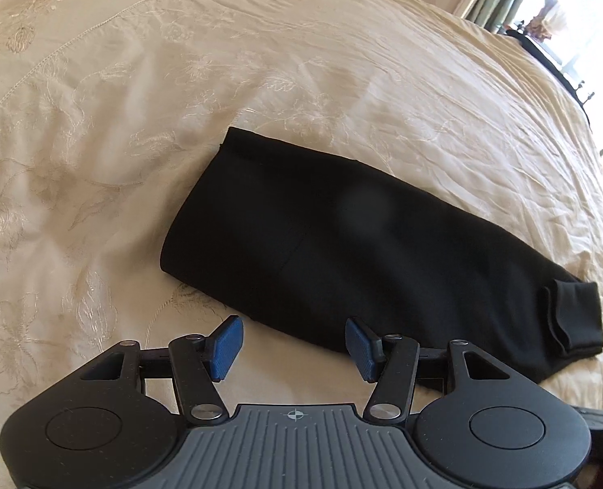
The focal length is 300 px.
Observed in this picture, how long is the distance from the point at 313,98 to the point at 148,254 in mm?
237

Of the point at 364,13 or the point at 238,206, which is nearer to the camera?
the point at 238,206

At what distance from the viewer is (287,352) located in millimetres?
188

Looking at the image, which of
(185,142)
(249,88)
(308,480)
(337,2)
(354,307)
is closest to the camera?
(308,480)

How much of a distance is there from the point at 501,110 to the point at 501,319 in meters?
0.491

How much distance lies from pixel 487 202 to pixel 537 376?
21.4 cm

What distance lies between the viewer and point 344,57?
0.373 meters

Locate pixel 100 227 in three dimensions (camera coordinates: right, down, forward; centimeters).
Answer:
(-15.1, -1.4, 18.9)

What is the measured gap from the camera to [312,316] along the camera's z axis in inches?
7.62

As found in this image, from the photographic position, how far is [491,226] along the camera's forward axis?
28.1 cm

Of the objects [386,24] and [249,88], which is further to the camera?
[386,24]

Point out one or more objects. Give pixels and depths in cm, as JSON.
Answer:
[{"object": "black pants", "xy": [359, 247], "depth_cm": 22.1}]

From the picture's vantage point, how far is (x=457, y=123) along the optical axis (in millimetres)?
380

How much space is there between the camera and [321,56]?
1.174 ft

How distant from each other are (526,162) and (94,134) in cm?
61.9

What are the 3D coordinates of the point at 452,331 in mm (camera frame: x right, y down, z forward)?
(126, 72, 219)

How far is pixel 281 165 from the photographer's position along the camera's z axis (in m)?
0.232

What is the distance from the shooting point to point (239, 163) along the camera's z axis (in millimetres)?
223
